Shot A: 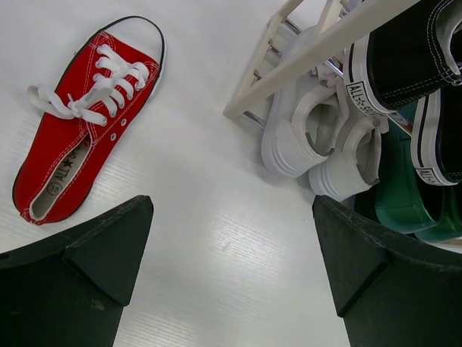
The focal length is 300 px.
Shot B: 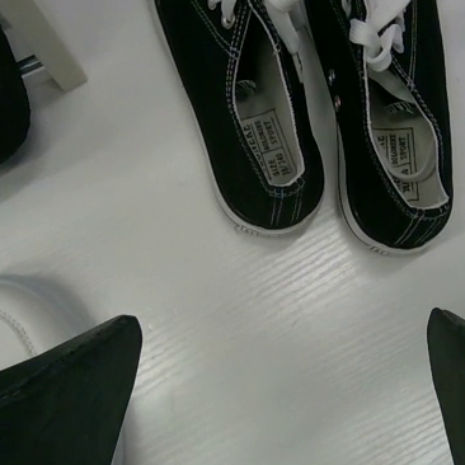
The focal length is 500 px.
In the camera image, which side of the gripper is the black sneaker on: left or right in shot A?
right
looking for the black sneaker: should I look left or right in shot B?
right
